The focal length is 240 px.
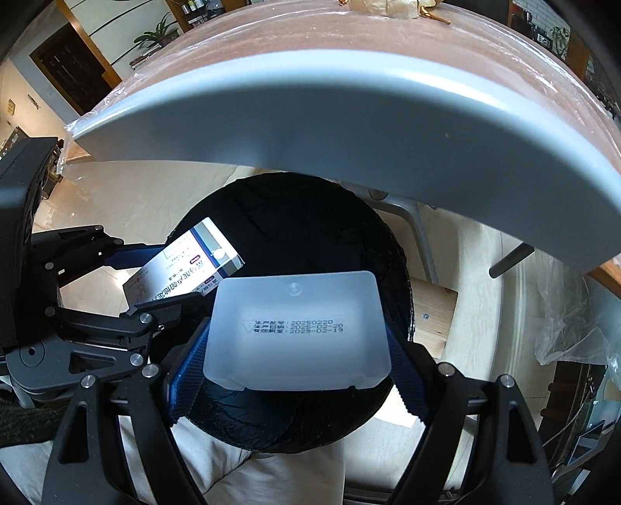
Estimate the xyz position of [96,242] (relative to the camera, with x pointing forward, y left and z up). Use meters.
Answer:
(0.121, 0.142, 0.014)

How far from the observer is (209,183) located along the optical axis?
3.288 ft

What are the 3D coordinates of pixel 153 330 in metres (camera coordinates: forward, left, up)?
(0.104, 0.077, -0.035)

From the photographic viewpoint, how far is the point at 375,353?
9.1 cm

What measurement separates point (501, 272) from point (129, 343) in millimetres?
1005

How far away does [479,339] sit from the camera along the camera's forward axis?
0.645 meters

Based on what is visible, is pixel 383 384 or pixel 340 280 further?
pixel 383 384

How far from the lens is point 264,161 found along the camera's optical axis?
0.079 m

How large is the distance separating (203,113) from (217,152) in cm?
2.1

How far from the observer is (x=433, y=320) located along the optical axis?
1.225ft

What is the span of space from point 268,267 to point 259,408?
0.319 ft

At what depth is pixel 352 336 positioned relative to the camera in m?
0.096

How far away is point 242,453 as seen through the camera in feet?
0.727

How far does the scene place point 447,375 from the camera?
6.5cm

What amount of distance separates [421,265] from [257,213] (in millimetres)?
749

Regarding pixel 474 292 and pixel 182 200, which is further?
pixel 182 200

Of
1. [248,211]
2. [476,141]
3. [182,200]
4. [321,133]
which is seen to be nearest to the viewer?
[476,141]

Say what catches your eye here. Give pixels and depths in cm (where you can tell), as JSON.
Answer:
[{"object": "crumpled wrapper", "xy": [388, 5]}, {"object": "medicine box", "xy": [186, 272], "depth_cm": 13.8}, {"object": "translucent white plastic case", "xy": [296, 330], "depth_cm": 9.9}, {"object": "bin", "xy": [294, 217], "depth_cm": 17.0}]
